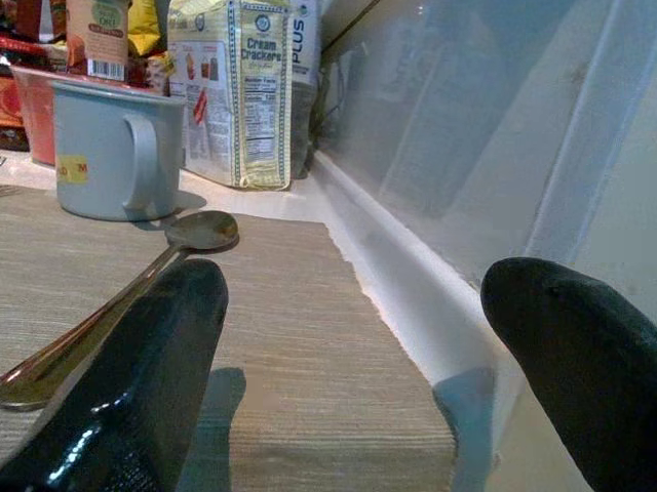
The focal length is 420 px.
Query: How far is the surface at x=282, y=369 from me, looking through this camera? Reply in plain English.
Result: The range from the camera to the surface at x=282, y=369 is 14.8cm.
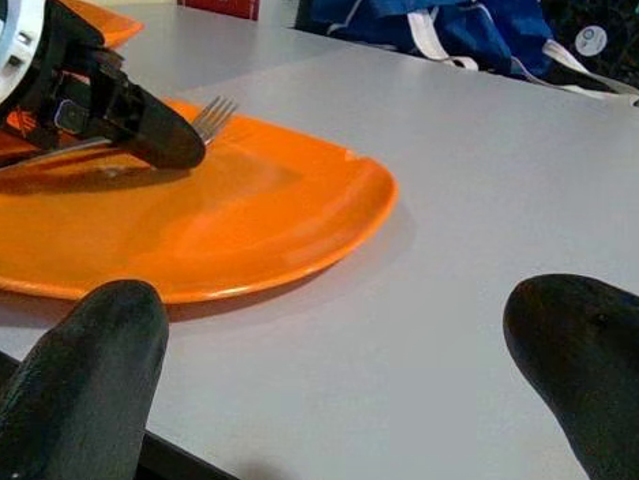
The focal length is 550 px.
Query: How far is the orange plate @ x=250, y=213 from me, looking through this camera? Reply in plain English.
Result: The range from the camera to the orange plate @ x=250, y=213 is 27.1cm.
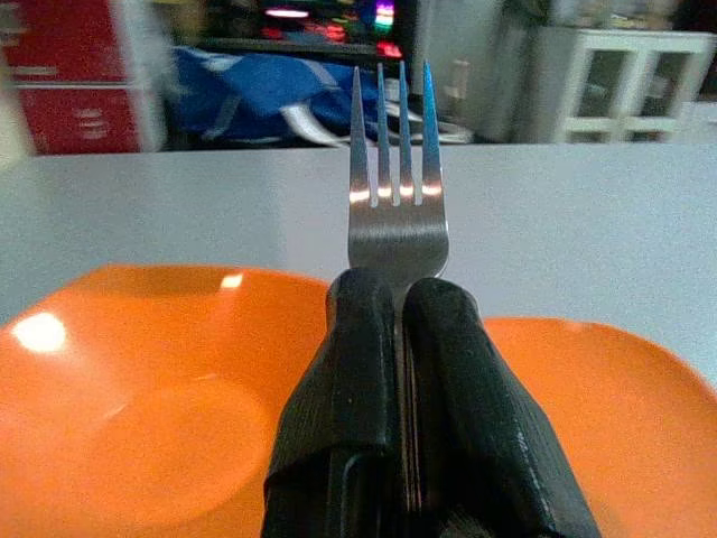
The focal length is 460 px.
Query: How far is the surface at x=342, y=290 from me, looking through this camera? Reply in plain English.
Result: The range from the camera to the surface at x=342, y=290 is 9.5cm.
